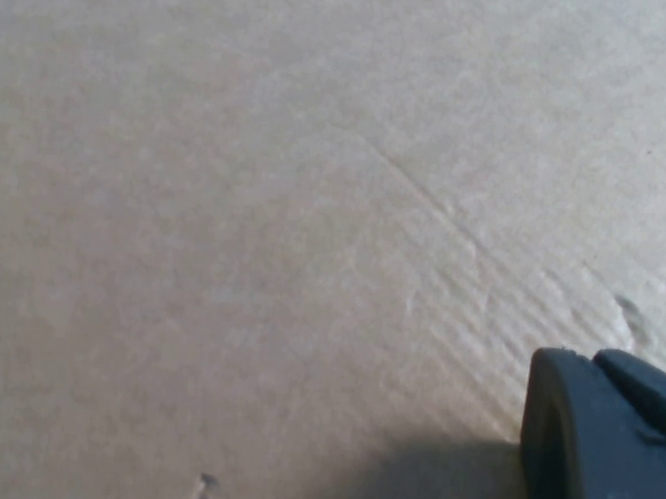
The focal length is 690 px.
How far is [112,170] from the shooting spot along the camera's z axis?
14.1 centimetres

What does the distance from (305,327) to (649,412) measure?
5.8 centimetres

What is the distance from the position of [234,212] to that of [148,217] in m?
0.017

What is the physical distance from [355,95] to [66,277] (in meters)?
0.078

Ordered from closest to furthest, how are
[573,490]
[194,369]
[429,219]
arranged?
[573,490] → [194,369] → [429,219]

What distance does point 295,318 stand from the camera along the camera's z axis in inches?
5.04

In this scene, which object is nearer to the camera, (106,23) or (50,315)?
(50,315)

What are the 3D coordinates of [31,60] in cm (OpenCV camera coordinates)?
(-6.7, -4.2, 15.6)

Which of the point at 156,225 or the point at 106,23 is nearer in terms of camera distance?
the point at 156,225

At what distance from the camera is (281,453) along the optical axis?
0.114m

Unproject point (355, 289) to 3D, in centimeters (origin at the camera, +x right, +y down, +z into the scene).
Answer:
(0.4, 0.8, 13.4)

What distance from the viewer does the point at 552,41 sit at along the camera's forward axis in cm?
18.8

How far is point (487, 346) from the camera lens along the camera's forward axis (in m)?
0.131

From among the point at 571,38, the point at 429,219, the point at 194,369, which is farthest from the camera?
the point at 571,38

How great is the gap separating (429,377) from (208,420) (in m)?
0.040

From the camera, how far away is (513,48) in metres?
0.184

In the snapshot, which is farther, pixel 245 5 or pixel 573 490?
pixel 245 5

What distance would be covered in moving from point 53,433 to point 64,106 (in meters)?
0.073

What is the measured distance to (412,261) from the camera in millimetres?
140

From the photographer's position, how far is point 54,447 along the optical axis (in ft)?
0.358

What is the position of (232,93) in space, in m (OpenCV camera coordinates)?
(-0.023, -0.036, 0.159)

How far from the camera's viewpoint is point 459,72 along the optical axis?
17.5 centimetres
